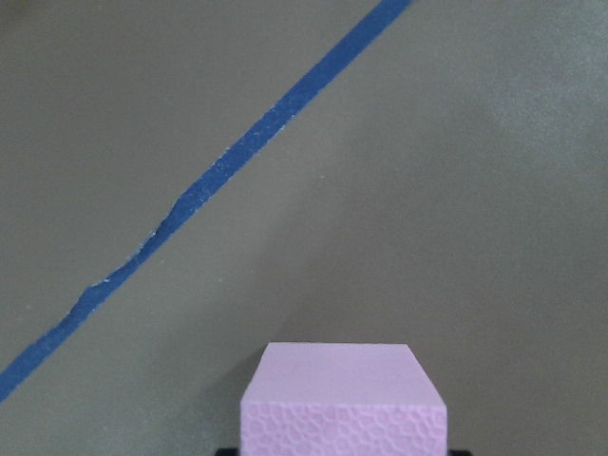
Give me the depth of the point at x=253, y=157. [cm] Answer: 19.2 centimeters
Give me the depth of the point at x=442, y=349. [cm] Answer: 19.0 centimeters
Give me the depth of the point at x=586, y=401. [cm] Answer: 18.7 centimeters
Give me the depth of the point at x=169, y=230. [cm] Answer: 19.5 centimeters
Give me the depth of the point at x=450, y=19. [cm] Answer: 18.6 centimeters
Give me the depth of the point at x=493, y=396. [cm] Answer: 18.9 centimeters
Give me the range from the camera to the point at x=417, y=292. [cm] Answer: 18.9 centimeters
